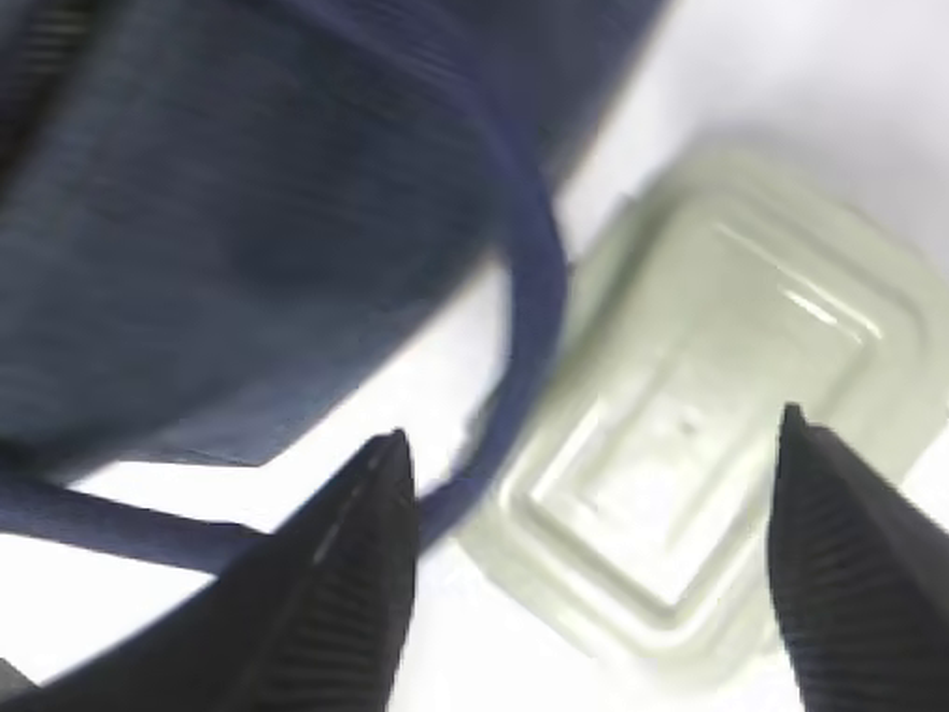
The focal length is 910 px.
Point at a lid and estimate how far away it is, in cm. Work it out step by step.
Position in the image: (729, 425)
Endpoints: (553, 627), (858, 213)
Apparent size = √((858 - 553)² + (627 - 213)²) = 514 px
Real size ≈ 14.4 cm
Distance from the camera = focal length · real size / apparent size = 910 · 14.4 / 514 = 25.5 cm
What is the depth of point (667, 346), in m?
0.251
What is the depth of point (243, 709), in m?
0.065
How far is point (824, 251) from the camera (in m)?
0.241
